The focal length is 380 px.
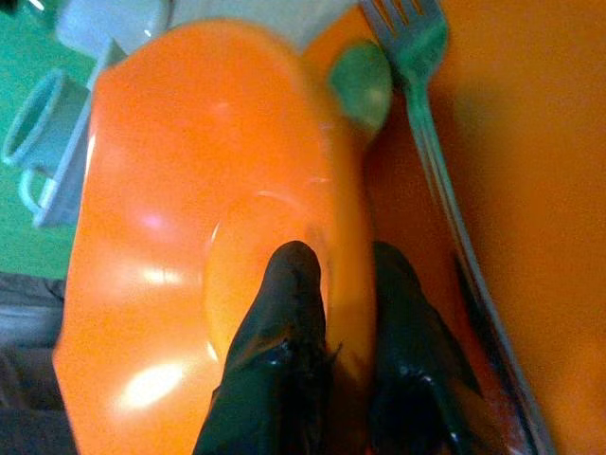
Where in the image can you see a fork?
[427, 114]

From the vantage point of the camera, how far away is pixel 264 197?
5.86 inches

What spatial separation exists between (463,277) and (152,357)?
144mm

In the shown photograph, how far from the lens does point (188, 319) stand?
17.7 centimetres

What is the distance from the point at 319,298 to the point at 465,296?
5.2 centimetres

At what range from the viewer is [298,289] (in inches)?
2.78

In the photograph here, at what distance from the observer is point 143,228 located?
7.06 inches

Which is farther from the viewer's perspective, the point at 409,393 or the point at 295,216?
the point at 295,216

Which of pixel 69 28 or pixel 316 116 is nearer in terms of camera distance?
pixel 316 116

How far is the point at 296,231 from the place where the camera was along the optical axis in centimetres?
13.5

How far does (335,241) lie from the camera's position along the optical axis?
0.226 ft

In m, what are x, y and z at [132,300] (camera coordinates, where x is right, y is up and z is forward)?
(-0.081, -0.036, 0.181)

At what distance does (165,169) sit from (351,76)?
0.091m

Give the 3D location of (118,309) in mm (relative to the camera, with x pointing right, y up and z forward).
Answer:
(-88, -40, 181)

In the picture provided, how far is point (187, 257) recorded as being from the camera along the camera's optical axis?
177mm

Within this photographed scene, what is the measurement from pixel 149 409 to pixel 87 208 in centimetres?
9.7

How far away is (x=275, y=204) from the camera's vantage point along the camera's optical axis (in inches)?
5.68

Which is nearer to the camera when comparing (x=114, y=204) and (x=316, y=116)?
(x=316, y=116)
